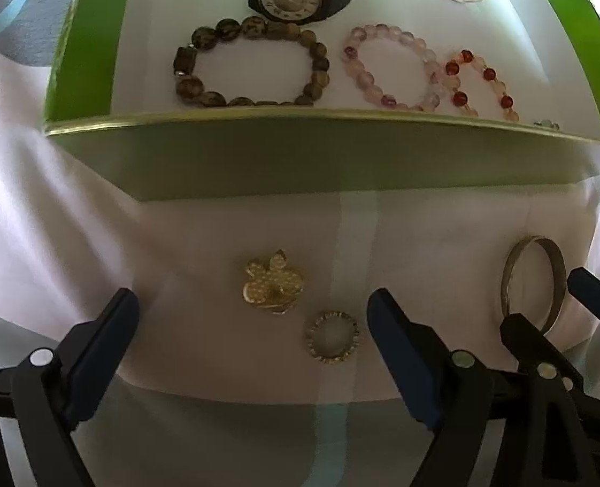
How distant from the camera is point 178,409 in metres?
0.115

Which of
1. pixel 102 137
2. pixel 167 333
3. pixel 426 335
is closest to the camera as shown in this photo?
pixel 102 137

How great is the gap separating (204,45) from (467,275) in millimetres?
162

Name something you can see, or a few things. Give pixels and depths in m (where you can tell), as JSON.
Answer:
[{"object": "red-and-pink bead bracelet", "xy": [479, 82]}, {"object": "brown bead bracelet", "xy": [251, 64]}, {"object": "small round beaded ring", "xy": [332, 335]}, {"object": "gold flower-shaped brooch", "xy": [271, 283], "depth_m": 0.118}, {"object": "green box", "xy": [81, 39], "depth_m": 0.054}, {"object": "pink bead bracelet", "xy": [391, 69]}]

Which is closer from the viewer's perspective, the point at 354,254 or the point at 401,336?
the point at 401,336

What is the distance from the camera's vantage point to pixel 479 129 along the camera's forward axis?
0.222 feet

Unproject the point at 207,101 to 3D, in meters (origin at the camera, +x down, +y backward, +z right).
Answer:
(-0.057, -0.121, -0.037)

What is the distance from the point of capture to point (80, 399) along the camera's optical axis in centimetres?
6.2

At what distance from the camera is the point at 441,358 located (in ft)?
0.271

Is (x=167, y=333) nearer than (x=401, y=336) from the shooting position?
No

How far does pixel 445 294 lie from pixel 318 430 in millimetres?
82

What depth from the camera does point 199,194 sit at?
0.114 metres

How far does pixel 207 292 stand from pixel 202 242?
1.9cm

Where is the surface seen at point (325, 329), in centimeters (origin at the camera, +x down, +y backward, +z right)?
(3.5, -12.9, 1.1)

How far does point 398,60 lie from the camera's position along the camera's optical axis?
145 millimetres

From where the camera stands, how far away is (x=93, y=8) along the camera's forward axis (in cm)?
5.7

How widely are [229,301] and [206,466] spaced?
78mm

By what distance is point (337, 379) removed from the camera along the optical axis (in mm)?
130
